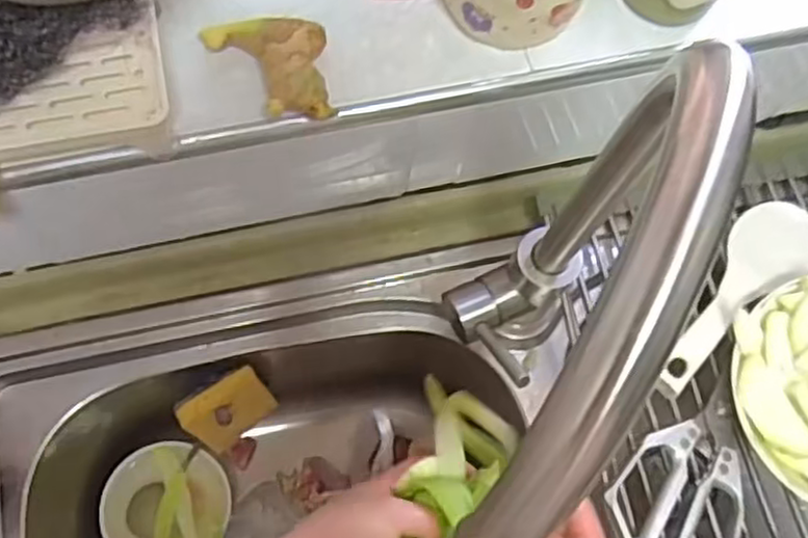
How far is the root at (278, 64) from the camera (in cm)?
43.4
